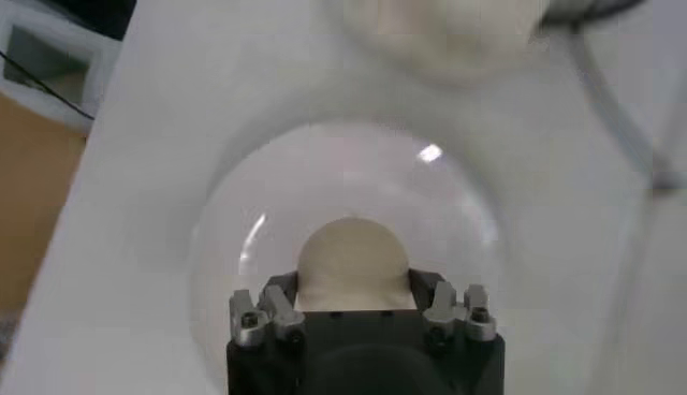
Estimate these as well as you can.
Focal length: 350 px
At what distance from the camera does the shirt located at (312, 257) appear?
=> I don't see the shirt anywhere in the frame.
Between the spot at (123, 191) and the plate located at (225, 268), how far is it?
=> 0.123 meters
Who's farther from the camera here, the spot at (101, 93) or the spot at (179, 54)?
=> The spot at (101, 93) lies farther out.
